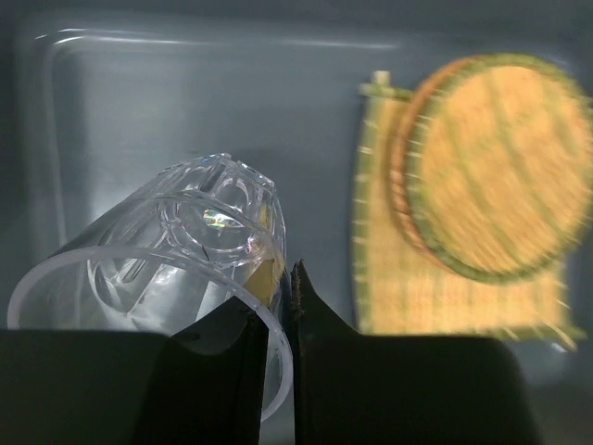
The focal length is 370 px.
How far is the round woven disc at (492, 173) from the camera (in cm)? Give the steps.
Actual span ~ 17.5 cm
Endpoints: (492, 55), (492, 281)
Span in the image = 281 - 55 = 226 px
Depth = focal length * actual span / span in the image = 370 * 17.5 / 226 = 28.7 cm
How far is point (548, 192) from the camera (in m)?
0.302
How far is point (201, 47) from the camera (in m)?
0.255
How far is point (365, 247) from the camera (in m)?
0.288
